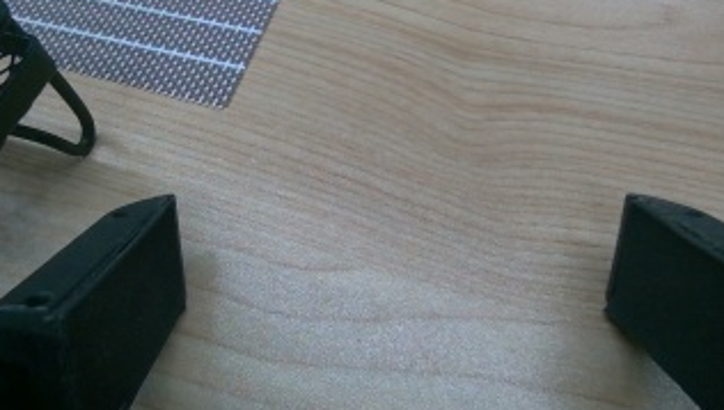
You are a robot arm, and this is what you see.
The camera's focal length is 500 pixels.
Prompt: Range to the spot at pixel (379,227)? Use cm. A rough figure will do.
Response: 11 cm.

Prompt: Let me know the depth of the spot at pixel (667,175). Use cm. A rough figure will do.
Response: 11 cm.

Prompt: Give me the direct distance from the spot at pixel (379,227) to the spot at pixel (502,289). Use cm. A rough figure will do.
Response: 3 cm.

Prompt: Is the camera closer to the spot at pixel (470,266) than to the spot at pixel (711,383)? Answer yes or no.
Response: No.

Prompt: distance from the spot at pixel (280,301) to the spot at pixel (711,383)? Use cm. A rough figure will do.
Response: 7 cm.

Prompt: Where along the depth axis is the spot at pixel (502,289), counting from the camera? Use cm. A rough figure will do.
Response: 10 cm.

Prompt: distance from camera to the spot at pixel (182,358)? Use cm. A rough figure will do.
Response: 10 cm.

